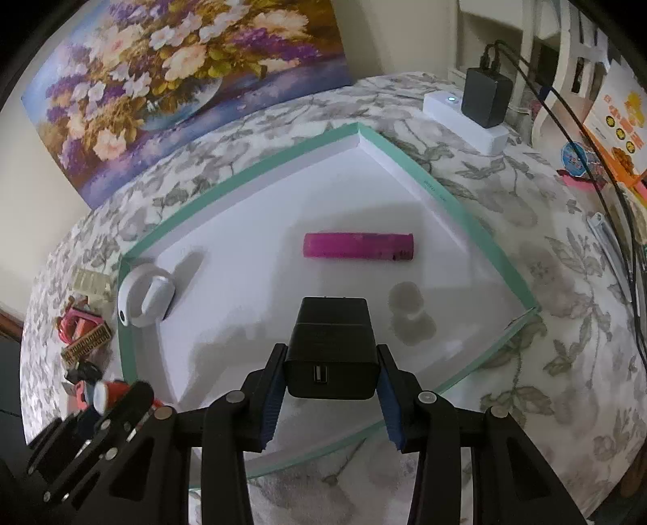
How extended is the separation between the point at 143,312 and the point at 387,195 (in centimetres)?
24.0

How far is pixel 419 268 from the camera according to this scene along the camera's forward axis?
6.63 inches

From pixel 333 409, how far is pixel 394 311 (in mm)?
74

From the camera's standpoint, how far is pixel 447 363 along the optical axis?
5.51 inches

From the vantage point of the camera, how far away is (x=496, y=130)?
0.627 feet

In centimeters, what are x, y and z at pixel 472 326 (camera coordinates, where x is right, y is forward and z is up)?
(9.7, 14.5, -2.8)

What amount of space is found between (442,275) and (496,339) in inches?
2.37

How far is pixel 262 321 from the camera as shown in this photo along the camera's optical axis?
172mm

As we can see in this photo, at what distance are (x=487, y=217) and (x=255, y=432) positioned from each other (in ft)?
0.732

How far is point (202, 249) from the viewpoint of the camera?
0.689 ft

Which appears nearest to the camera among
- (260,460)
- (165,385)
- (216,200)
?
(260,460)

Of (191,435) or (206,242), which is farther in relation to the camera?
(206,242)

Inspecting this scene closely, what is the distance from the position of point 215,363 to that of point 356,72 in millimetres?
516

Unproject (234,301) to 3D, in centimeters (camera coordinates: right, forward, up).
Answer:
(-7.2, 18.2, -1.3)

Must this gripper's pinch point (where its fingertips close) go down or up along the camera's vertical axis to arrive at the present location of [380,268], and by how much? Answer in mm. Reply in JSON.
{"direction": "up", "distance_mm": 48}

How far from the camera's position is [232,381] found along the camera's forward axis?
15.8cm

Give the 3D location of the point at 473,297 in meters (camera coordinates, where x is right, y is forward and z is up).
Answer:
(0.102, 0.152, -0.009)

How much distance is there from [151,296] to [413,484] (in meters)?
0.250

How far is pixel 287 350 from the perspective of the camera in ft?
0.345

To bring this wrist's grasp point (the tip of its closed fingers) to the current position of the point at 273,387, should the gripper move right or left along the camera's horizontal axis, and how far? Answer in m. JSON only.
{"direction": "left", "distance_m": 0.021}

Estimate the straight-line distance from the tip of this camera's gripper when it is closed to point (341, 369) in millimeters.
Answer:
32

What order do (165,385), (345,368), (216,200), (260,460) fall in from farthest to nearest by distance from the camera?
(216,200)
(165,385)
(260,460)
(345,368)

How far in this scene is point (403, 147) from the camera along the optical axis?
0.744 feet

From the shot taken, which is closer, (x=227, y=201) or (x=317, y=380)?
(x=317, y=380)

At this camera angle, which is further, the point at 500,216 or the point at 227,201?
the point at 227,201

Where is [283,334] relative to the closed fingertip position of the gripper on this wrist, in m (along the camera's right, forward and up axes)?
(-0.032, 0.036, 0.002)

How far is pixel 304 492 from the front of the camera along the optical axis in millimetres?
120
